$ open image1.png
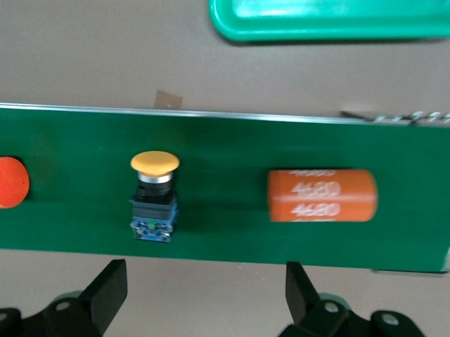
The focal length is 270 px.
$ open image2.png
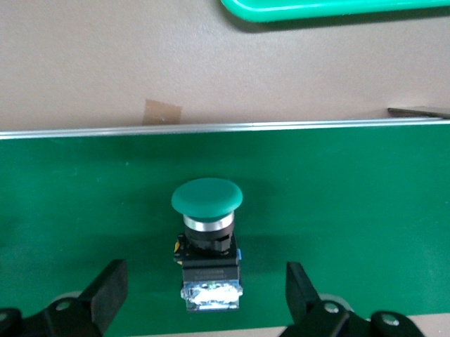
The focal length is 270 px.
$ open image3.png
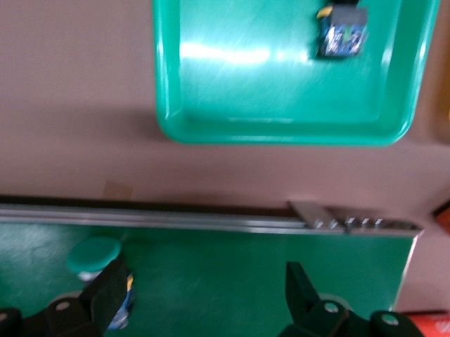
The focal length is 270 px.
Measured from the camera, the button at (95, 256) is 0.231 m away.
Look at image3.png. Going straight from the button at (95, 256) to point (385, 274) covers 0.276 m.
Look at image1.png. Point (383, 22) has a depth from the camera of 0.258 m.
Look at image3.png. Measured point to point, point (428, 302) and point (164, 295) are 0.358 m apart.
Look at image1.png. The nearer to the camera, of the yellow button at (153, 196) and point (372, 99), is the yellow button at (153, 196).
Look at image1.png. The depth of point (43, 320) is 0.100 m.
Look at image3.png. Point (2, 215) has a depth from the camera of 0.227 m.
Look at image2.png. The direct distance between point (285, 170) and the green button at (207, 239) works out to 0.063 m.
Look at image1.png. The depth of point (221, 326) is 0.397 m.
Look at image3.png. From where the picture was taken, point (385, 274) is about 0.270 m away.
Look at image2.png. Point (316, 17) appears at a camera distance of 0.203 m.
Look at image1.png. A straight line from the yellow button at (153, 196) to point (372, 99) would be 0.245 m long.
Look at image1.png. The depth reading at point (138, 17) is 0.271 m.
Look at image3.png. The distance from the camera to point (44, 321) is 0.099 m.
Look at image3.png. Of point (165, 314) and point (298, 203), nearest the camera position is point (165, 314).
